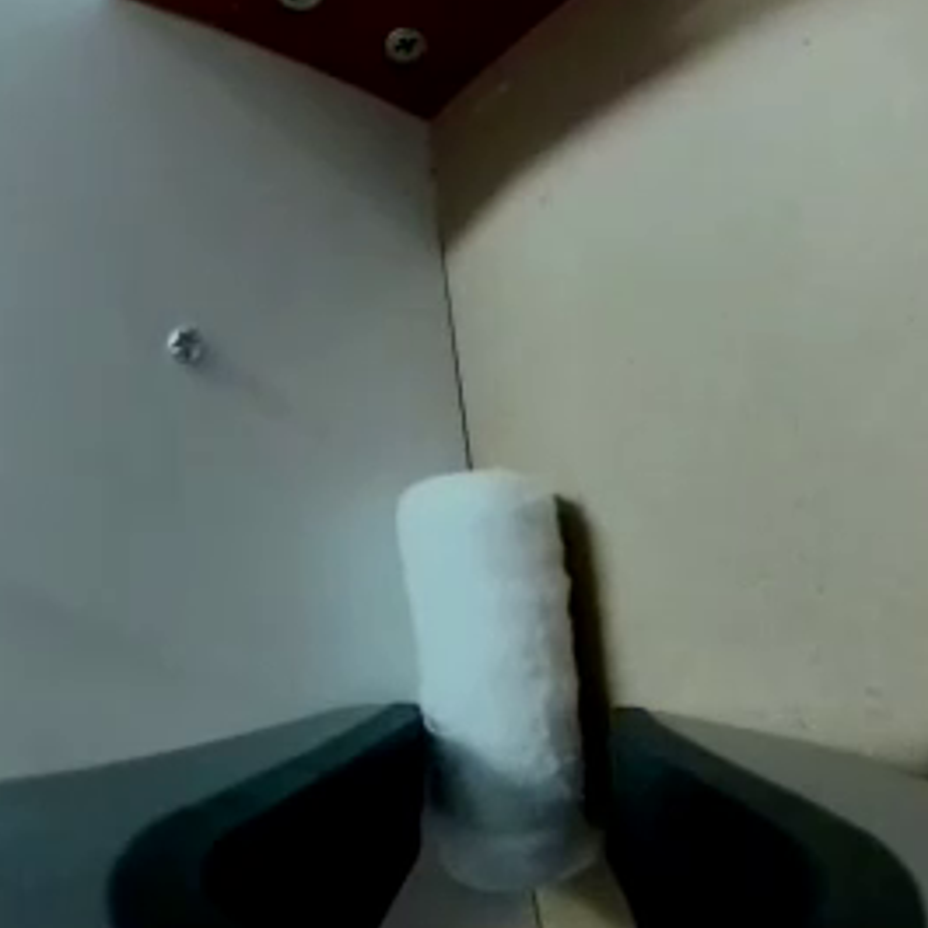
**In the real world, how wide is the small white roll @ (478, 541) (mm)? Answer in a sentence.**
The width across the small white roll @ (478, 541) works out to 30 millimeters.

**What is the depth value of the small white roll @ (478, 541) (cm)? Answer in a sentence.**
From the lens, the small white roll @ (478, 541) is about 9.7 centimeters away.

